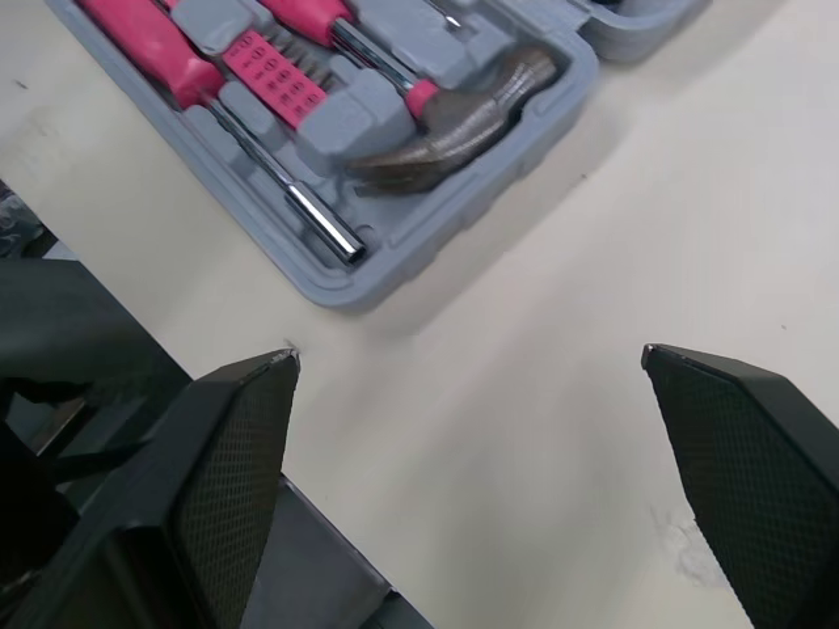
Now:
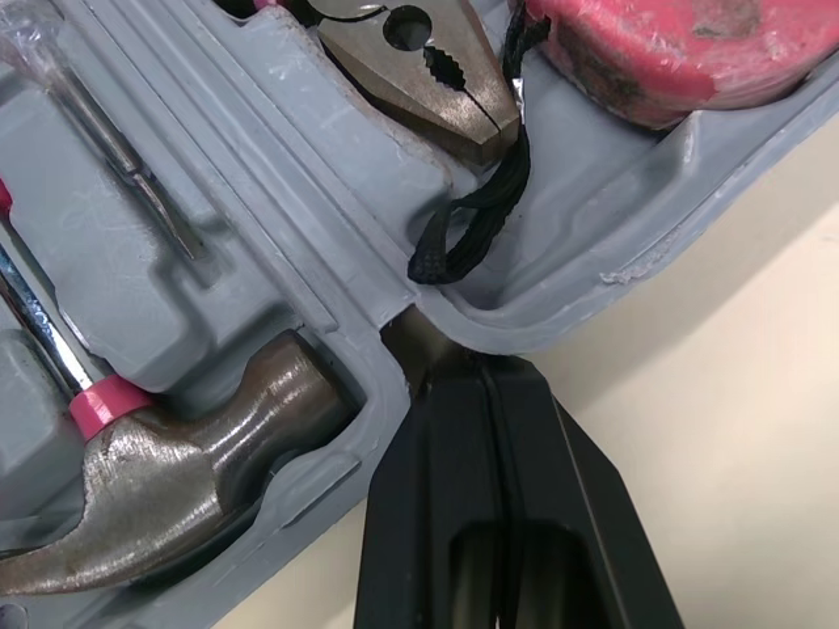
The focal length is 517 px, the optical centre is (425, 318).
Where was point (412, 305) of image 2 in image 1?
[591, 18]
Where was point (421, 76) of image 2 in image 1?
out of view
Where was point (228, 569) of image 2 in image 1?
[513, 139]
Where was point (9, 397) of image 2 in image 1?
[376, 93]
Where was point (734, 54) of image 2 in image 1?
out of view
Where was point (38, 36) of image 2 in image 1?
out of view
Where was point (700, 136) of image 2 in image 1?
out of view
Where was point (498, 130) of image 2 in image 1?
out of view
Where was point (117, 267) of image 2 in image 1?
[425, 28]
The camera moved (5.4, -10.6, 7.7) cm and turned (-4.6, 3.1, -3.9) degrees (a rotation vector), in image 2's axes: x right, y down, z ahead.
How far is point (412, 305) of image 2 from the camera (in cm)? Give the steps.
In image 1: (591, 18)
Lens distortion: small
Corrected for the turn = (591, 18) rotated by (4.6, -3.1, 3.9) degrees = (590, -23)
Shift in y = -23 - 305 = -328 px
Pixels from centre = -23 - 318 = -341 px
Depth = (focal length · move down - pixels from centre · move ahead) / shift = (517 · (-10.6) - (-341) · 7.7) / (-328) = (-5480.2 - (-2625.7)) / (-328) = -2854.5 / (-328) = 8.7 cm
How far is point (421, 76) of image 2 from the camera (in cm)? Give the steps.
In image 1: out of view, so can't triangulate
Estimated depth ≈ 9.3 cm
